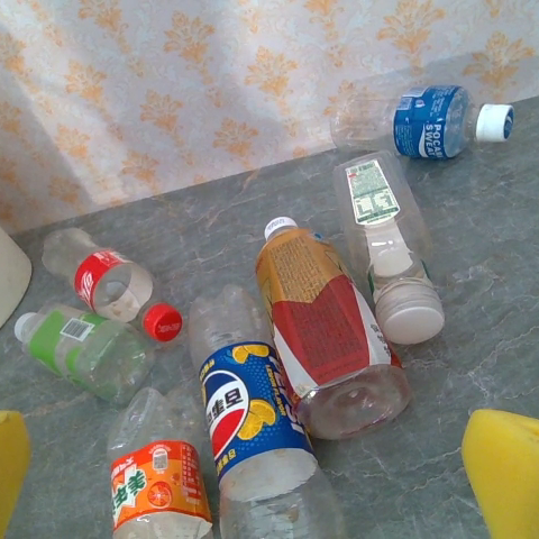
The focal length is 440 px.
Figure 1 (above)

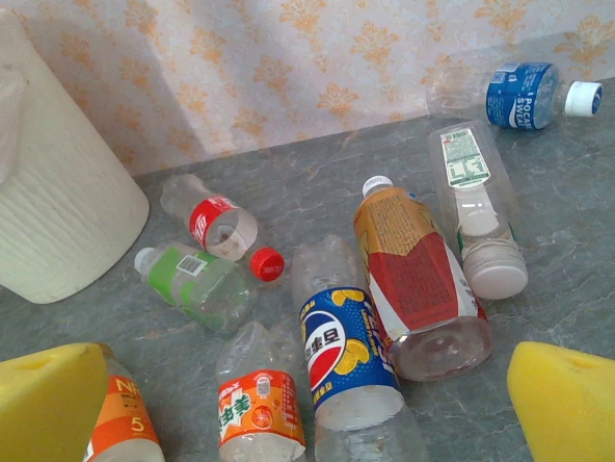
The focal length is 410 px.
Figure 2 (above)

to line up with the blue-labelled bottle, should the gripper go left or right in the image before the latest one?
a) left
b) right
b
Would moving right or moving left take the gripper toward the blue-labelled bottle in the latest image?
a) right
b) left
a
